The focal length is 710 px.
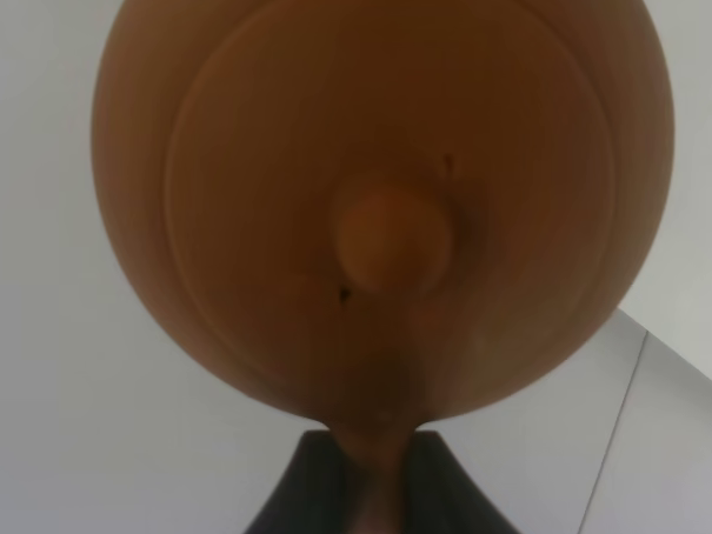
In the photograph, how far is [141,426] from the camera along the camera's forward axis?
0.308 metres

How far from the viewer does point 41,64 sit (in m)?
0.269

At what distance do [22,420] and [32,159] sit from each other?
0.105 meters

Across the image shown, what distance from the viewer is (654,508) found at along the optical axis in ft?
1.140

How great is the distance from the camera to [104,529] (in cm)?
31.0

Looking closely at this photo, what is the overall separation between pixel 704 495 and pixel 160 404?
10.25 inches

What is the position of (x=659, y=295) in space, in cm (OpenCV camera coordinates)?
(12.8, 1.2, 30.4)

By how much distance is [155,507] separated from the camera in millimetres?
315

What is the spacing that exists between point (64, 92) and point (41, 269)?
70mm

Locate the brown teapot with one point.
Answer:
(384, 195)

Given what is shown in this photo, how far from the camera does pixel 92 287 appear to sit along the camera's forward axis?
0.296 m

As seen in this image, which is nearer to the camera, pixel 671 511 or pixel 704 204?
pixel 704 204

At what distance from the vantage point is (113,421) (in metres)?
0.303

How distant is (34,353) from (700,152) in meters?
0.256

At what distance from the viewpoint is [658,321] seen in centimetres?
31.9

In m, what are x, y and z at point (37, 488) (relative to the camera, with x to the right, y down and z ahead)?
(-0.132, 0.092, 0.300)
